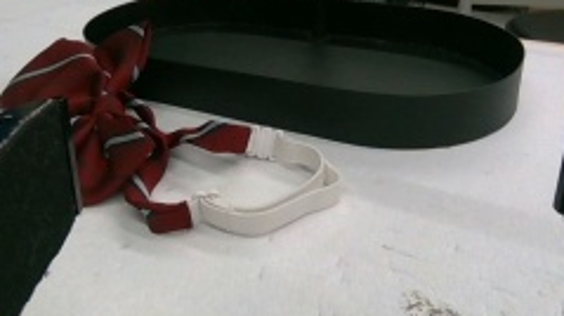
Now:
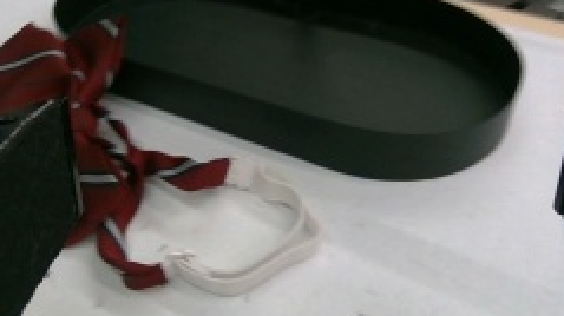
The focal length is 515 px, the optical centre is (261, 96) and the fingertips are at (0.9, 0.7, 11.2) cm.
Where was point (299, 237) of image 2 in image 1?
[320, 182]
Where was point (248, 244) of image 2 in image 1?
[271, 197]
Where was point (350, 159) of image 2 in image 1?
[366, 132]
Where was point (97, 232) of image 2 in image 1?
[125, 189]
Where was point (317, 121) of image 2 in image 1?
[332, 90]
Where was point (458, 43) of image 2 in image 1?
[462, 51]
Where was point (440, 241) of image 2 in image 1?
[459, 192]
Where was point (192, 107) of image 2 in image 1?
[212, 101]
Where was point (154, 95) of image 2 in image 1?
[177, 91]
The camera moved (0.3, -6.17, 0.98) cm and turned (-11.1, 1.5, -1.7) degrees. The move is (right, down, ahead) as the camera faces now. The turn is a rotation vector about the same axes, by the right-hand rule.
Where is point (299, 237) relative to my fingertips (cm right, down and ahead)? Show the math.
Same point in image 1: (320, 182)
Lens distortion: small
Corrected for the turn = (320, 182) rotated by (11.1, -1.5, 1.7) degrees = (305, 83)
Shift in y = 83 − 237 = -154 px
Pixels from centre = 83 − 96 = -13 px
Depth = (focal length × move down − pixels from centre × move ahead) / shift = (515 × (-6.17) − (-13) × 0.98) / (-154) = (-3177.55 − (-12.74)) / (-154) = -3164.81 / (-154) = 20.6 cm
Right of the camera = (x − centre x) × depth / focal length = (299 − 261) × 20.6 / 515 = 1.5 cm
Down from the camera = (y − centre y) × depth / focal length = (237 − 96) × 20.6 / 515 = 5.6 cm
Offset = (right, down, depth) − fingertips = (1.5, 5.6, 20.6) − (0.9, 0.7, 11.2) = (0.6, 4.9, 9.4) cm
Would the fingertips close on that exact spot? no
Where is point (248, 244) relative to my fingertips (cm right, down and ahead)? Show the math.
Same point in image 1: (271, 197)
Lens distortion: small
Corrected for the turn = (271, 197) rotated by (11.1, -1.5, 1.7) degrees = (256, 96)
Shift in y = 96 − 244 = -148 px
Pixels from centre = 96 − 96 = 0 px
Depth = (focal length × move down − pixels from centre × move ahead) / shift = (515 × (-6.17) − 0 × 0.98) / (-148) = (-3177.55 − 0) / (-148) = -3177.55 / (-148) = 21.5 cm
Right of the camera = (x − centre x) × depth / focal length = (248 − 261) × 21.5 / 515 = -0.5 cm
Down from the camera = (y − centre y) × depth / focal length = (244 − 96) × 21.5 / 515 = 6.2 cm
Offset = (right, down, depth) − fingertips = (-0.5, 6.2, 21.5) − (0.9, 0.7, 11.2) = (-1.4, 5.5, 10.3) cm
Would the fingertips close on that exact spot? no
